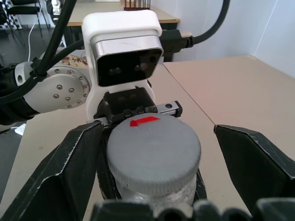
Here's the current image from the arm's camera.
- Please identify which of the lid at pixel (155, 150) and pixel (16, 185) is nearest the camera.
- The lid at pixel (155, 150)
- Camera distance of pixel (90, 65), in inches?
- About 5.0 in
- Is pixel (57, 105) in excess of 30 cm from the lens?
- No
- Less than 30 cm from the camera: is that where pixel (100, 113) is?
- Yes
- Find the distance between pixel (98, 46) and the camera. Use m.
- About 0.097 m
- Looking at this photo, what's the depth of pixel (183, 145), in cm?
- About 8.6 cm
